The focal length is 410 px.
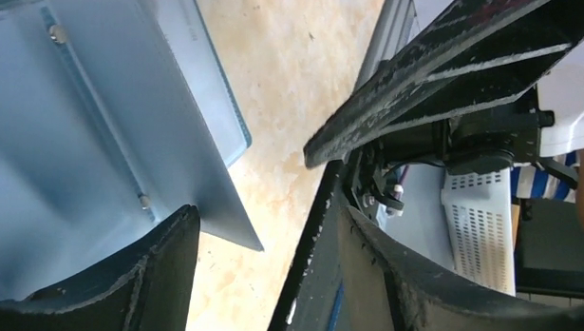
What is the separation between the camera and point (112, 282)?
0.254 feet

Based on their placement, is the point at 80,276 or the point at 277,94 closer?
the point at 80,276

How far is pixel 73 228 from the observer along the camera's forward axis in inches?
5.23

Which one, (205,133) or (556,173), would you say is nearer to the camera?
(205,133)

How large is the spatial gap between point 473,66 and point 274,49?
0.597 feet

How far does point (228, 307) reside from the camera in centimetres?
22.3

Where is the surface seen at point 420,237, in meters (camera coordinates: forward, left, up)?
(0.615, -0.187, -0.105)

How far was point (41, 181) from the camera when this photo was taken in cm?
12.4

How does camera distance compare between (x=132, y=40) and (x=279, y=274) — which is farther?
(x=279, y=274)

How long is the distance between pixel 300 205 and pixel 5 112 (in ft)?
0.696

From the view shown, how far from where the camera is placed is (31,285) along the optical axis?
120 millimetres

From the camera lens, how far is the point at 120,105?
140mm

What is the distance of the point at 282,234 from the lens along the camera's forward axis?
27.7 centimetres

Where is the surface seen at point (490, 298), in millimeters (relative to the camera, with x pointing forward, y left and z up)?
(73, -34, -23)

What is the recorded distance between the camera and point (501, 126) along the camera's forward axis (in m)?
0.339

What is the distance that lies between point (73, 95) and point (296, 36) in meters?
0.203

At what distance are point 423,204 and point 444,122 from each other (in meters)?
0.278

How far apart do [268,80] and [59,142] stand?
15.9 cm

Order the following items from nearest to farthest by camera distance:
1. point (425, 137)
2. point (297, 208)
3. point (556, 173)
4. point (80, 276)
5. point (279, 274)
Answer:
point (80, 276)
point (279, 274)
point (297, 208)
point (425, 137)
point (556, 173)

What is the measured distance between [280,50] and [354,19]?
0.167 m

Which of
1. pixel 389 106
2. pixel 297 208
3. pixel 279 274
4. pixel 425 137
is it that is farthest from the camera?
pixel 425 137

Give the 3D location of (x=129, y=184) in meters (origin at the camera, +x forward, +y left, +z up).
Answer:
(0.153, 0.062, -0.007)

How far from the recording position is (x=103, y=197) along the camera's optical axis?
143 millimetres
